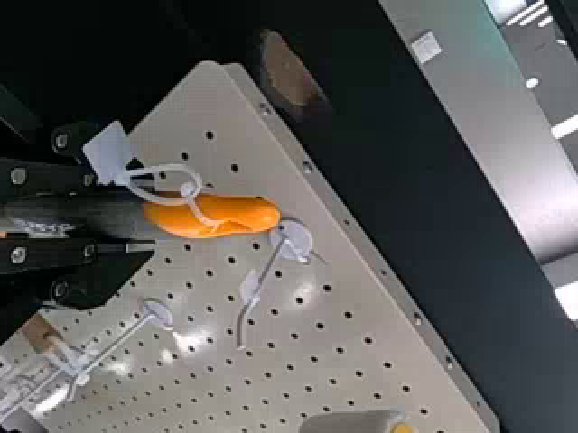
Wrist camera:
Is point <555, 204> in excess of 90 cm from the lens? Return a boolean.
true
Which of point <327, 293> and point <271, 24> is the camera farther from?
point <327, 293>
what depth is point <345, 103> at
about 26.9 cm
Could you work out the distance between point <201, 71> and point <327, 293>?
about 18.7 cm
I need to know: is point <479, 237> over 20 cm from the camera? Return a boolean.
true
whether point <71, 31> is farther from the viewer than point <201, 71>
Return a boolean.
true
